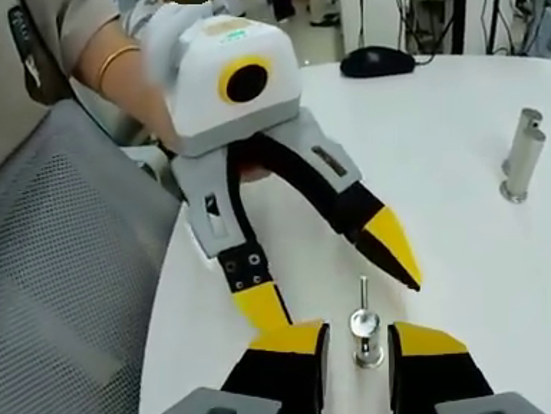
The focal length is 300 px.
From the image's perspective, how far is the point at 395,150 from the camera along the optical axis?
273 millimetres

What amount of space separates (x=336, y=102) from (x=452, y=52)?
56.7cm

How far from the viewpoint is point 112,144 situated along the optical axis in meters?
0.261

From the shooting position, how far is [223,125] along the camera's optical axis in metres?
0.156

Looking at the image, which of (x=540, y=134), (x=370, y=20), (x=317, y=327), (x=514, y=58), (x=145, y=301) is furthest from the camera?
(x=370, y=20)

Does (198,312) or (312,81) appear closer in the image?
(198,312)

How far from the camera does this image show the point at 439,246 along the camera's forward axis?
0.194m

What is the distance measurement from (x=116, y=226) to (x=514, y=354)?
1.058ft

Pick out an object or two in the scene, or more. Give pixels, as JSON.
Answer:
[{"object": "grey mesh chair", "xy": [27, 318]}]

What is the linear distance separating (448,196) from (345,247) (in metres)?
0.098

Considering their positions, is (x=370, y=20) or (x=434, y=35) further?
(x=434, y=35)

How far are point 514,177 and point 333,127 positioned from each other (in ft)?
0.645

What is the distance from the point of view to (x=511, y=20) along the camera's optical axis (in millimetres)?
1267

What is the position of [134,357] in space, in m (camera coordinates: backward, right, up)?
(-0.240, -0.141, -0.138)

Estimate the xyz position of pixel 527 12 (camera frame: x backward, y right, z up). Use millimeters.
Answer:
(-1538, 2073, 1735)

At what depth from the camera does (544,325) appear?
0.127 metres

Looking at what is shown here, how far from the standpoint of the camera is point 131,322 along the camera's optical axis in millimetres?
248

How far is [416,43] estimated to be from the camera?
2.058 metres
